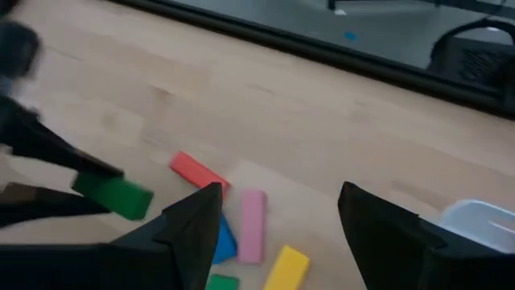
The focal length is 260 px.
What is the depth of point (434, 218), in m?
0.258
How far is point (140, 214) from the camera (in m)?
0.199
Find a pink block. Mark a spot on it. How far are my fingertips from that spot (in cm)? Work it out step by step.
Where the fingertips would meet: at (284, 190), depth ≈ 10.9 cm
Pink block: at (252, 225), depth ≈ 27.9 cm
Forward = object depth - fingertip depth = 27.9 - 10.9 = 17.0 cm
Right of the fingertips ≈ -1.8 cm
Down from the fingertips ≈ 6.8 cm
Total distance = √(forward² + right² + down²) = √(17.0² + (-1.8)² + 6.8²) = 18.4 cm
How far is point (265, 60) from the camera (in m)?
0.361
